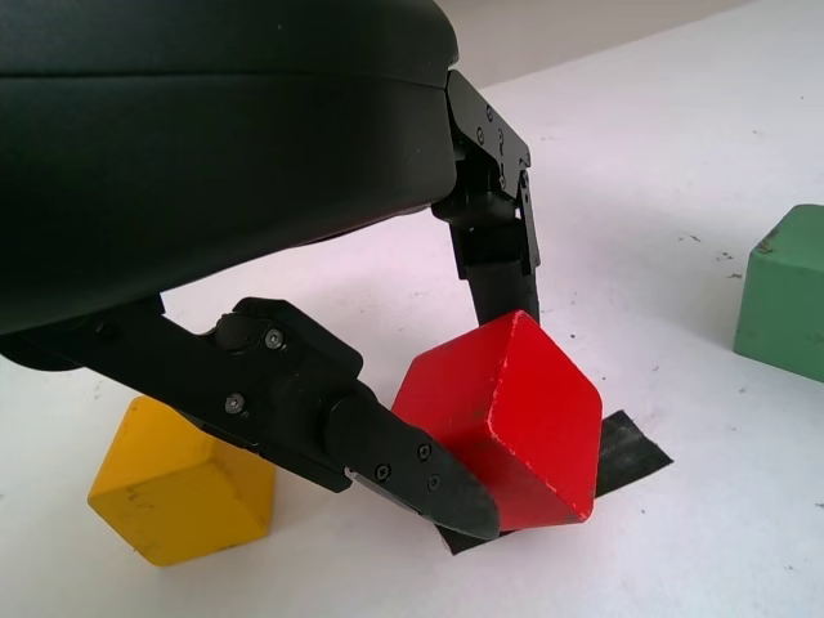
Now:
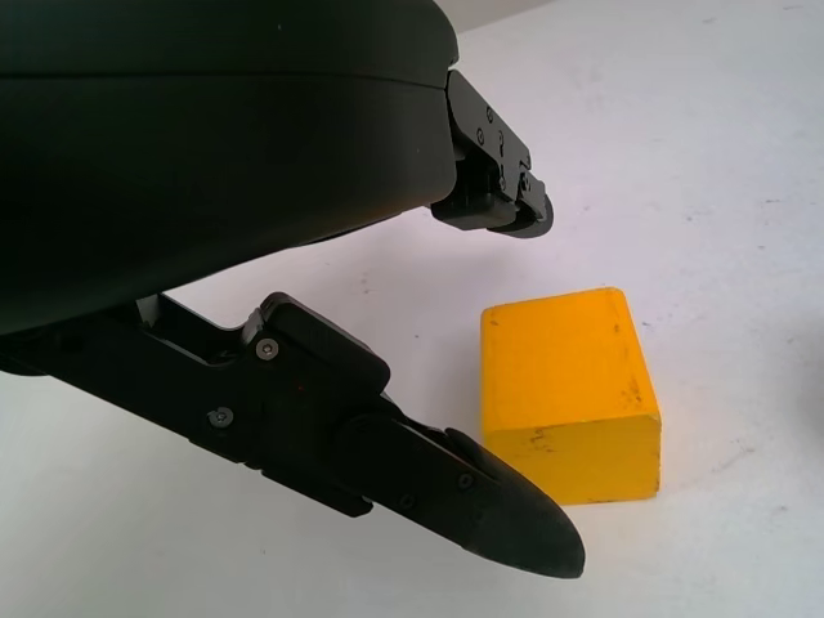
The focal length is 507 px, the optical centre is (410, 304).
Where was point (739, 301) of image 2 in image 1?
[375, 354]
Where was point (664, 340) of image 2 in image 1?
hidden
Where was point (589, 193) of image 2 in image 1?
[297, 277]
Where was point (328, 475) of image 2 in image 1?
on the gripper
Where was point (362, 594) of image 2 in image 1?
out of view
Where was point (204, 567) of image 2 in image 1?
out of view
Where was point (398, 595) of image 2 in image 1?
out of view
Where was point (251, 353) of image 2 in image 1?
on the gripper
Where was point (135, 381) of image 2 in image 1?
on the gripper
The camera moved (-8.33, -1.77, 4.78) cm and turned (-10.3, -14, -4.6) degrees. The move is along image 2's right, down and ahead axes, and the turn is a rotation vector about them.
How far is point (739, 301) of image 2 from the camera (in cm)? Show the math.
In image 1: (375, 354)
Lens distortion: small
Without the rotation = (375, 354) rotated by (10.3, 14, 4.6) degrees = (500, 264)
Disparity in x = 500 - 739 = -239 px
Pixels from centre = 500 - 410 = 90 px
Depth = (focal length · move right - pixels from centre · move ahead) / disparity = (507 · (-8.33) - 90 · 4.78) / (-239) = (-4223.31 - 430.2) / (-239) = -4653.51 / (-239) = 19.5 cm
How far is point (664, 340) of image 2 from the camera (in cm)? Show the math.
In image 1: hidden, so can't triangulate
Depth by eye ≈ 19.2 cm
